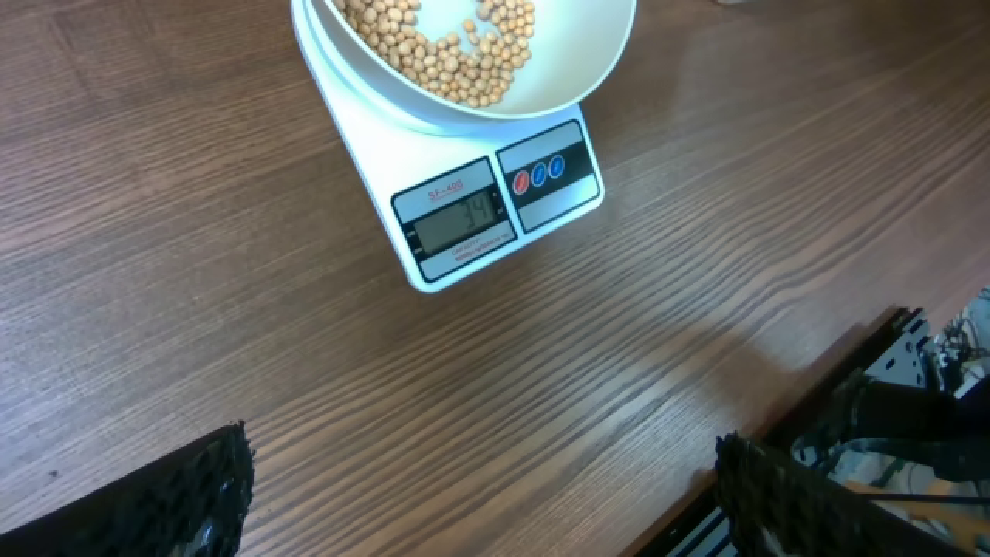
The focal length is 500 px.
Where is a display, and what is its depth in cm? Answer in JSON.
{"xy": [458, 222], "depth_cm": 29.9}
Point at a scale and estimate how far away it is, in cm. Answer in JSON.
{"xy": [480, 186], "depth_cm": 30.4}
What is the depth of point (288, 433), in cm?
27.7
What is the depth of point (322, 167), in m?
0.286
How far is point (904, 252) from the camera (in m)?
0.526
